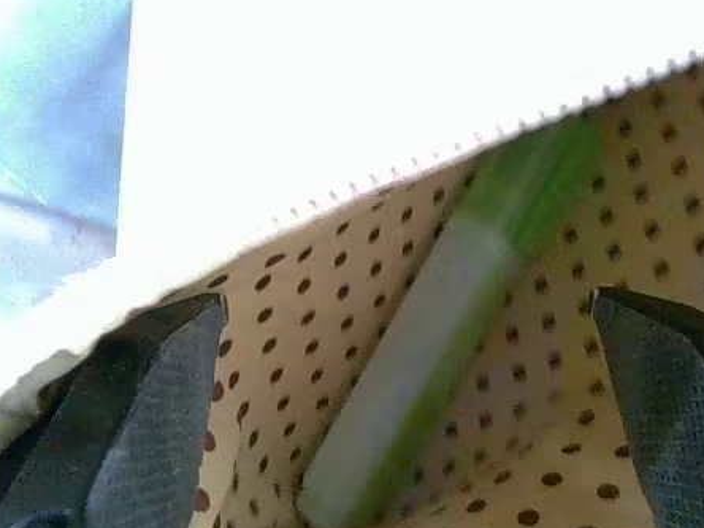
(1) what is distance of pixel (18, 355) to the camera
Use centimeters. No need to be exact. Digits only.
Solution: 6
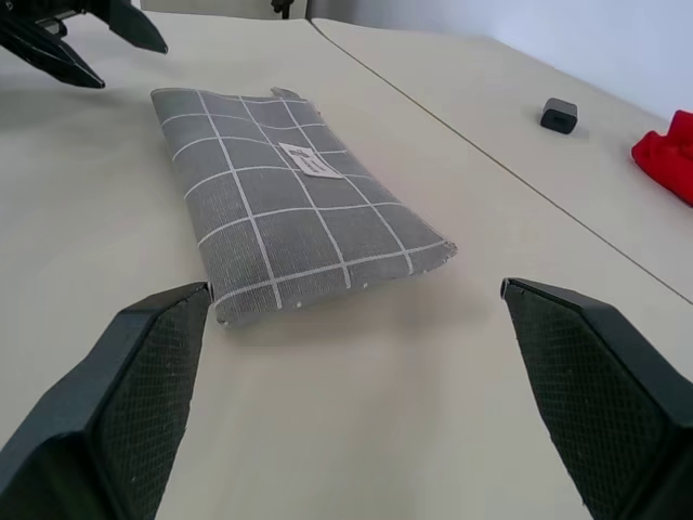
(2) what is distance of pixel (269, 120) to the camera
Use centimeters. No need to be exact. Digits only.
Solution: 31
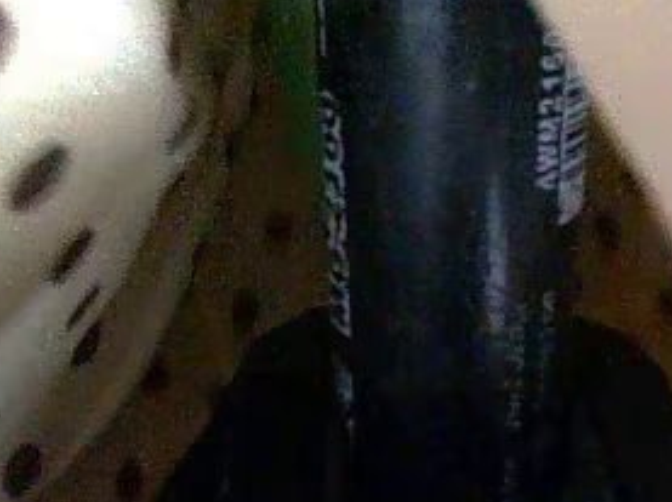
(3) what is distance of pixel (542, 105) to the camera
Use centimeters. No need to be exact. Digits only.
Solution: 7
